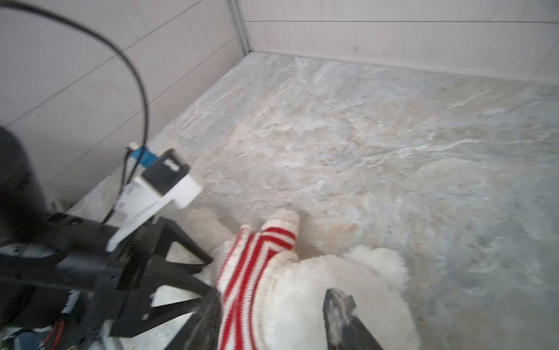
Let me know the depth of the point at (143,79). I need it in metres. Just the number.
0.557
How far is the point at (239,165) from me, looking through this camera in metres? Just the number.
0.414
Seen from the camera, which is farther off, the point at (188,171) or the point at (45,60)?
point at (45,60)
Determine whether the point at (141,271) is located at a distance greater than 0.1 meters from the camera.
Yes
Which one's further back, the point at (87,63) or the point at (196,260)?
point at (87,63)
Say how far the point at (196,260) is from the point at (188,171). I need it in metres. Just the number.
0.141
